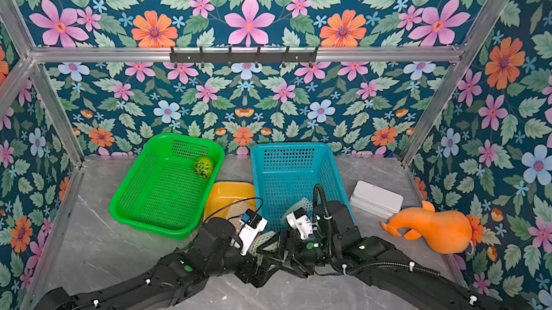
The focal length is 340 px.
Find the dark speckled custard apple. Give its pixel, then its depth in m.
(203, 167), 1.111 m
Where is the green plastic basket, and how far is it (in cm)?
(163, 194), 111.7 cm
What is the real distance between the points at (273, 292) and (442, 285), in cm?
47.1
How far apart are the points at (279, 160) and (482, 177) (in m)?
0.561
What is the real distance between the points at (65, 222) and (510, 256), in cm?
122.5
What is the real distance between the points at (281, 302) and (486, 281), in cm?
54.6
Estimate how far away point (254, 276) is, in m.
0.730
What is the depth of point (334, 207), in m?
0.671
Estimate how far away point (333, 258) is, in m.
0.654
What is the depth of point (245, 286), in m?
0.930
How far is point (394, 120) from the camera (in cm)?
115.0
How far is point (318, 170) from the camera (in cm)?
114.7
